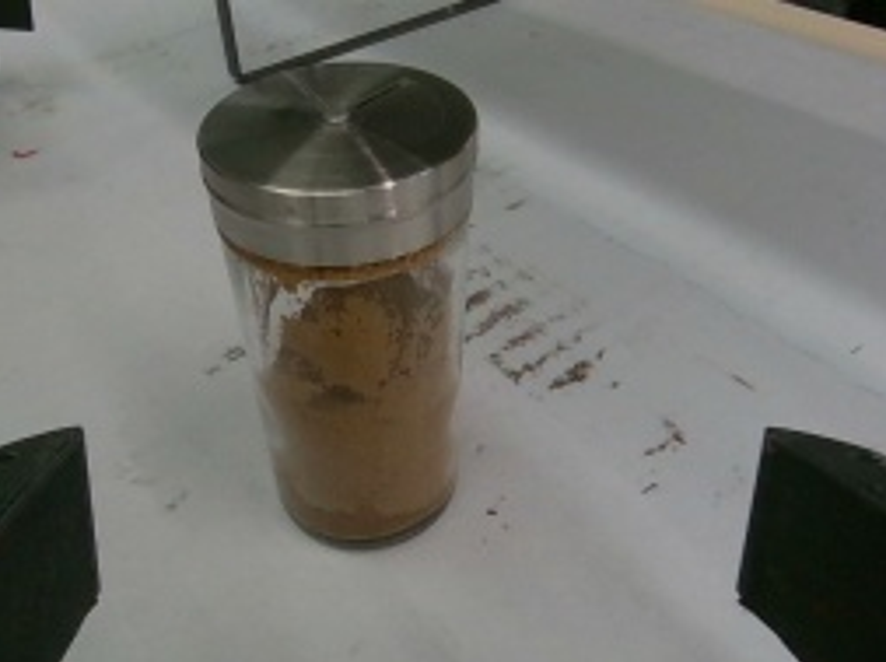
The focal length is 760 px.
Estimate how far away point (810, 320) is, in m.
0.235
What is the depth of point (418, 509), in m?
0.182
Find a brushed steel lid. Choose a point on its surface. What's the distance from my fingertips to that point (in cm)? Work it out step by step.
Where the fingertips would meet: pixel (405, 477), depth ≈ 11.2 cm
Brushed steel lid: pixel (337, 141), depth ≈ 12.6 cm
Ahead = object depth - fingertip depth = 12.6 - 11.2 = 1.4 cm
Right of the fingertips ≈ -1.0 cm
Down from the fingertips ≈ -5.5 cm
Straight-line distance = √(ahead² + right² + down²) = √(1.4² + (-1.0)² + (-5.5)²) = 5.8 cm
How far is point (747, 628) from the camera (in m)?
0.167
